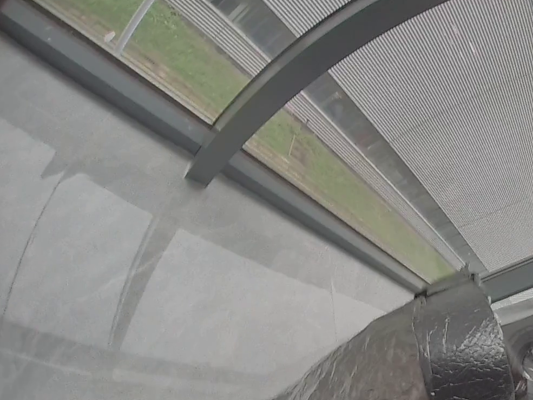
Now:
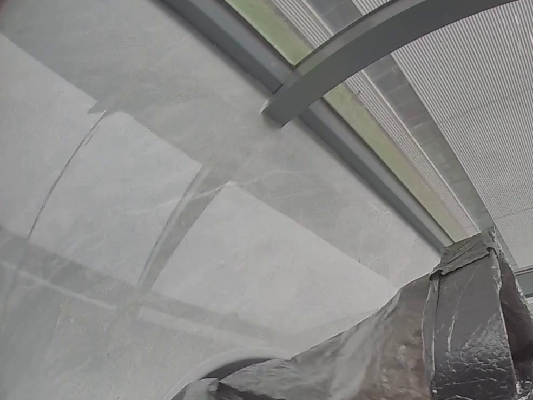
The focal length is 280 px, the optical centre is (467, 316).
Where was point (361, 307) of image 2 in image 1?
[308, 347]
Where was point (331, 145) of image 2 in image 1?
[259, 193]
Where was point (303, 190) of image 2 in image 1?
[235, 244]
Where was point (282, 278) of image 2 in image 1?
[223, 333]
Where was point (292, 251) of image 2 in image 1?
[230, 306]
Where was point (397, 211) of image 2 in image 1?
[337, 245]
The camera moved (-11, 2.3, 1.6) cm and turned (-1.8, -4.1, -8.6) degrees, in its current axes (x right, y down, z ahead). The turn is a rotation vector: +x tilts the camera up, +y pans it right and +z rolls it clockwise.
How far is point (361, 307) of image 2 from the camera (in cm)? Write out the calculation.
In image 1: (308, 347)
Lens distortion: too large to triangulate
Estimated depth ≈ 72.9 cm
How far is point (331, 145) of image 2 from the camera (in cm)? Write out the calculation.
In image 1: (259, 193)
Lens distortion: too large to triangulate
Estimated depth ≈ 66.3 cm
